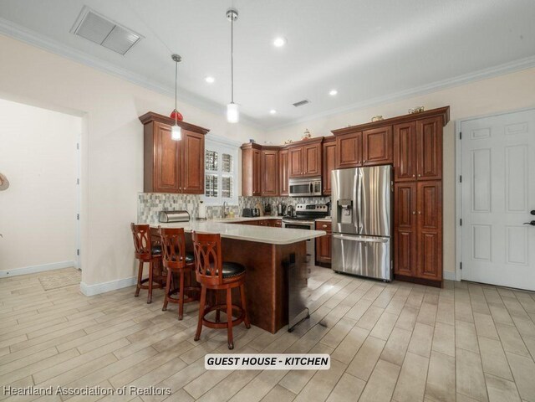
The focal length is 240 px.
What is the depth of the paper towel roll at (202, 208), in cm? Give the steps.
Endpoints: (202, 200), (201, 219)
True size ~ 36.2 cm
Apparent size = sqrt((202 - 201)**2 + (219 - 200)**2) = 19 px
Depth = focal length * true size / apparent size = 240 * 36.2 / 19 = 457.3 cm
